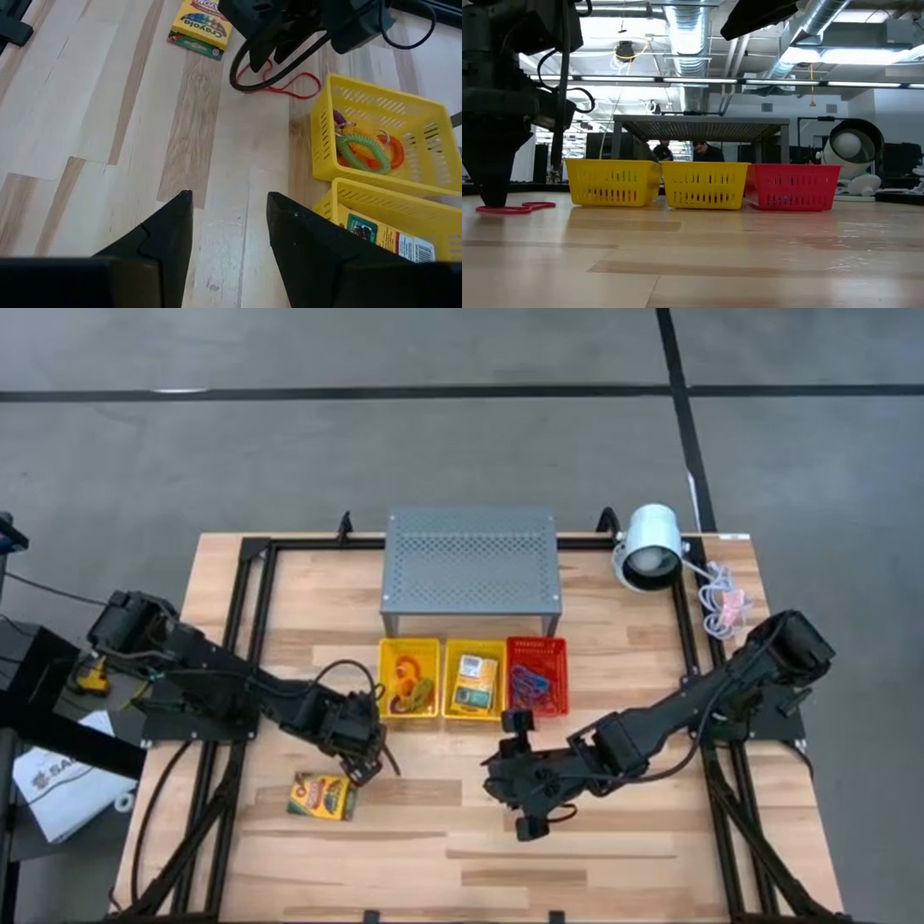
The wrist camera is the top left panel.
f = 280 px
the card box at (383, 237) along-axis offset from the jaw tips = 126 millimeters
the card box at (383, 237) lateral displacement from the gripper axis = right 162 millimeters
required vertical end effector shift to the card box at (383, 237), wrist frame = down 113 millimeters
